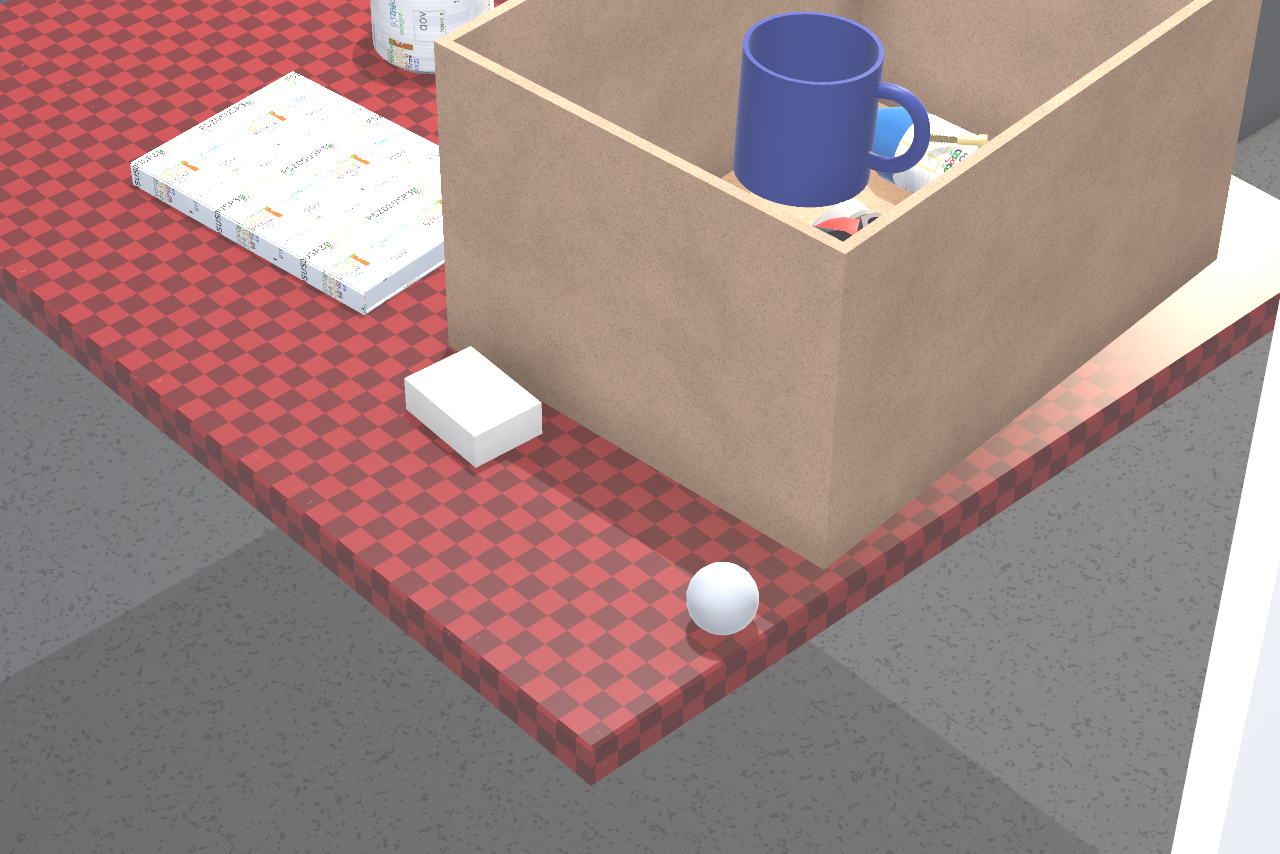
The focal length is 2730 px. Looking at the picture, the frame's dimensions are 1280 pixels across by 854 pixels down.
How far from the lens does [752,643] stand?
1493 millimetres

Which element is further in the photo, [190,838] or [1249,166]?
[1249,166]

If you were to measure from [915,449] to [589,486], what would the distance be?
0.191m

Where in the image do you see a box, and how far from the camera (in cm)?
[473,406], 160.6 cm

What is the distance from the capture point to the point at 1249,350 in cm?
285.1

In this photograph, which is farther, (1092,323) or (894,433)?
(1092,323)

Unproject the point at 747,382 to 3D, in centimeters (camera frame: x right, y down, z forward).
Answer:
(5.9, -2.4, 150.3)

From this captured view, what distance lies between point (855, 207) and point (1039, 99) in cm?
21.2

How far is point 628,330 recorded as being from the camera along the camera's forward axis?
1555 mm

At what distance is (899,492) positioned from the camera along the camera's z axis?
156.6cm

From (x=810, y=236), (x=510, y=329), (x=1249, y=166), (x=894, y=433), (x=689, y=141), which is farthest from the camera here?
(x=1249, y=166)

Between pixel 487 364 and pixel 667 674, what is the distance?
0.259 meters

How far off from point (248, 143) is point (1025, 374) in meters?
0.556

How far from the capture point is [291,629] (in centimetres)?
252.3

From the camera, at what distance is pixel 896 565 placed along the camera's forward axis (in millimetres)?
1561

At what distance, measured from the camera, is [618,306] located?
5.087ft

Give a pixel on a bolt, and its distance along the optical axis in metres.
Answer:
(961, 139), 1.760 metres

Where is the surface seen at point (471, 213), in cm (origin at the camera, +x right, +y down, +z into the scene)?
(-9.9, -12.5, 160.6)

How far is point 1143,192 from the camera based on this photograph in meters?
1.635
